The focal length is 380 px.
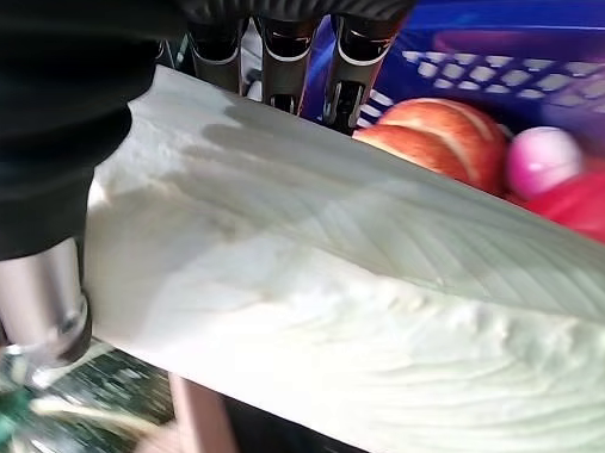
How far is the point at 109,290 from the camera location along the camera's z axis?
8.4cm

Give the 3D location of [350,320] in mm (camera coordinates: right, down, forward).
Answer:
(11, 22, 88)

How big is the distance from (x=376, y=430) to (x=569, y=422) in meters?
0.048

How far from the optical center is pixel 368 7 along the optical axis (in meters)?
0.080

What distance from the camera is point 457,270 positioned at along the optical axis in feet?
0.319

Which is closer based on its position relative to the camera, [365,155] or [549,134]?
[365,155]

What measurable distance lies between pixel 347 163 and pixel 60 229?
0.070 meters

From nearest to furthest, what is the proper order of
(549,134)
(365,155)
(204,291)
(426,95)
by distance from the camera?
(204,291) < (365,155) < (549,134) < (426,95)

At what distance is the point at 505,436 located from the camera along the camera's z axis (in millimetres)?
104

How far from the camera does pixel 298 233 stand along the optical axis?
89 millimetres

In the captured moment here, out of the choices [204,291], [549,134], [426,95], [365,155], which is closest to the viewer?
[204,291]

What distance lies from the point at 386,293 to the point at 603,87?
252mm

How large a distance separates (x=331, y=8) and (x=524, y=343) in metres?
0.090

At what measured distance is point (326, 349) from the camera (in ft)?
0.297

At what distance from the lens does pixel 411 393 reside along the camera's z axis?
3.79 inches

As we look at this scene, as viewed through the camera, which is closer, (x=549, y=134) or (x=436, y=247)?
(x=436, y=247)

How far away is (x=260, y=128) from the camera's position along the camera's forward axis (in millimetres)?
101

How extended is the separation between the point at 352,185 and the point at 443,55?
27.7 cm

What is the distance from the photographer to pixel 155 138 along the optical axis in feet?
0.297

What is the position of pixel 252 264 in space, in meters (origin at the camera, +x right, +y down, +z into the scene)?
(-0.012, 0.009, 0.085)

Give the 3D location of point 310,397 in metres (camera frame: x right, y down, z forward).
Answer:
(0.002, 0.043, 0.095)

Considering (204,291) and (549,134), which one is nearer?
(204,291)
